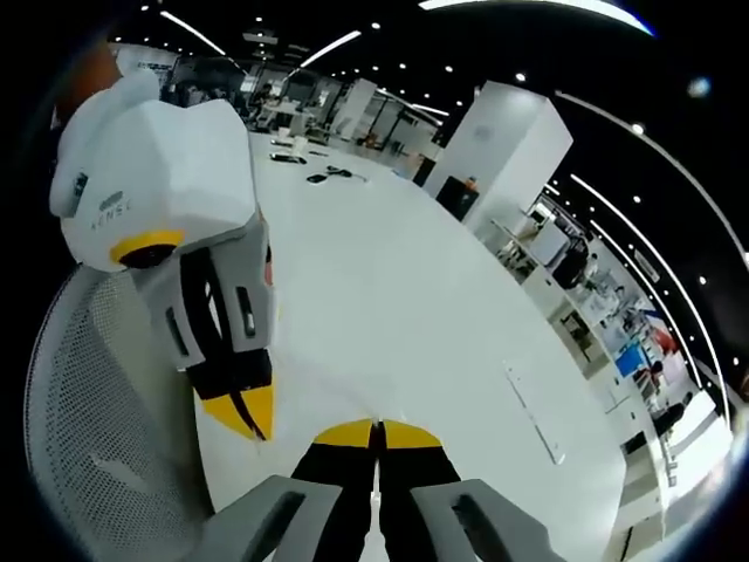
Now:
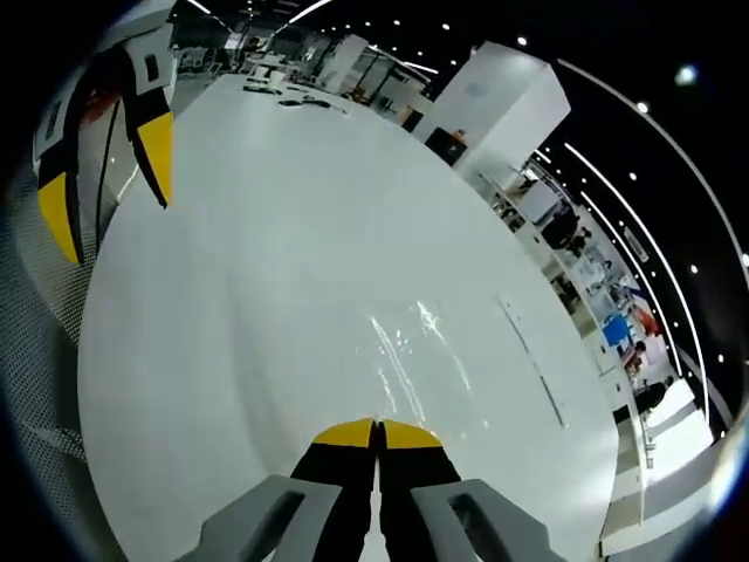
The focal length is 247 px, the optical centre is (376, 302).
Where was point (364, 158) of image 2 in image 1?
[387, 241]
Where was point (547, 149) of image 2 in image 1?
[555, 182]
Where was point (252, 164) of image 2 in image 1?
[298, 265]
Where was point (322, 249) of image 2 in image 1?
[364, 349]
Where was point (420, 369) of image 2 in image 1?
[434, 432]
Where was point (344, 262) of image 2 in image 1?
[380, 358]
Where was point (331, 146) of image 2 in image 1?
[358, 232]
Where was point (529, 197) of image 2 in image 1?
[540, 239]
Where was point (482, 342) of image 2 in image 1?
[484, 406]
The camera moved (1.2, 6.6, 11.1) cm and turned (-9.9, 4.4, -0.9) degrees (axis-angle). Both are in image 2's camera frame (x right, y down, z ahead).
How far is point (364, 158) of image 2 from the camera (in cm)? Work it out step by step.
Match in image 1: (387, 241)
Lens distortion: too large to triangulate
Depth ≈ 53.3 cm
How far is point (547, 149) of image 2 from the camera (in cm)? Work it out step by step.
Match in image 1: (555, 182)
Lens distortion: too large to triangulate
Depth ≈ 385.5 cm
